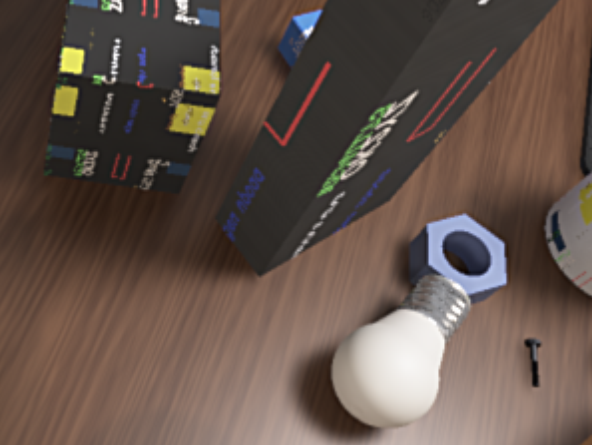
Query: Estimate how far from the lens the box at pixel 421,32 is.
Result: The camera sees the box at pixel 421,32 at a depth of 27.0 centimeters.
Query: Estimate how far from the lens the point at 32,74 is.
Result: The camera sees the point at 32,74 at a depth of 42.5 centimeters.
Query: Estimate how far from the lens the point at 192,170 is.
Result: The camera sees the point at 192,170 at a depth of 42.9 centimeters.
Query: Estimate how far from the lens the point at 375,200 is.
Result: The camera sees the point at 375,200 at a depth of 43.5 centimeters.
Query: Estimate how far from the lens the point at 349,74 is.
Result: The camera sees the point at 349,74 at a depth of 30.1 centimeters.
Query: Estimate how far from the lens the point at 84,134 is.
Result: The camera sees the point at 84,134 at a depth of 37.1 centimeters.
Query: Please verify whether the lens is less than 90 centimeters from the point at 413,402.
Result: yes
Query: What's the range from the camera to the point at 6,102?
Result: The depth of the point at 6,102 is 41.2 centimeters.
